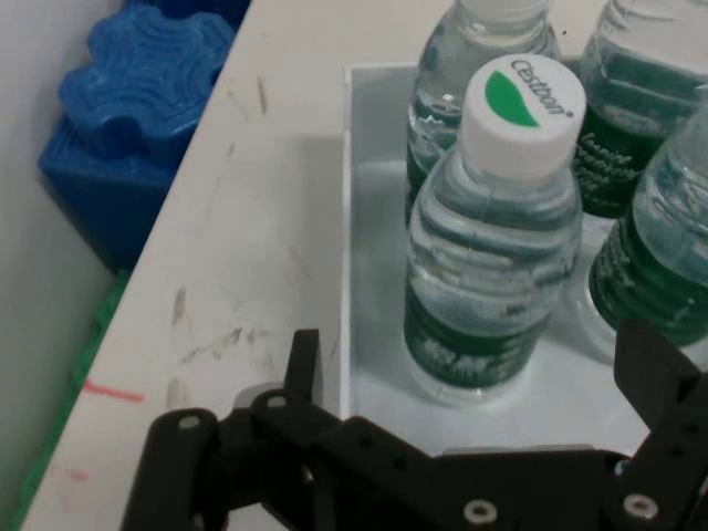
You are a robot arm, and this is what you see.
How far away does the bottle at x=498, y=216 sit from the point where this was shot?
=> About 20.5 centimetres.
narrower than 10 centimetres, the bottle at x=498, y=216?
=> Yes.
